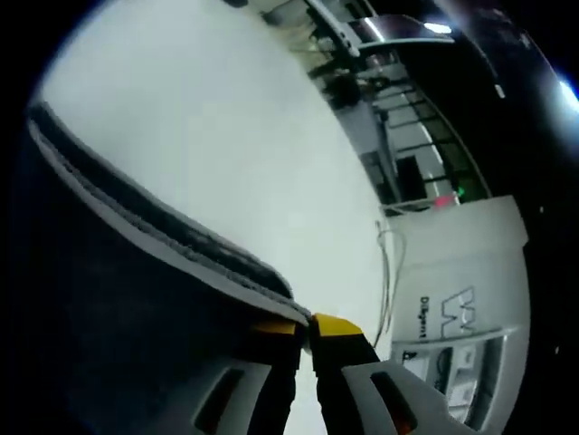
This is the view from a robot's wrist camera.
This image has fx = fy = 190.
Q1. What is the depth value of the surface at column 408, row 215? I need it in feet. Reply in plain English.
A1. 8.2 feet, roughly.

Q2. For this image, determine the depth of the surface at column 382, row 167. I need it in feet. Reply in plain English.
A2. I'd say 6.6 feet.

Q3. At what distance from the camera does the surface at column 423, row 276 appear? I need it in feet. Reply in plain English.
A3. Looks like 7.0 feet.

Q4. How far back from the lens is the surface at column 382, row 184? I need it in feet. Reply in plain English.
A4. I'd estimate 7.9 feet.

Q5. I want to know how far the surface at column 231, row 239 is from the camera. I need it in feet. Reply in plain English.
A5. The depth is 0.5 feet.

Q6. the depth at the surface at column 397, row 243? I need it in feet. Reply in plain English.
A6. Around 8.2 feet.

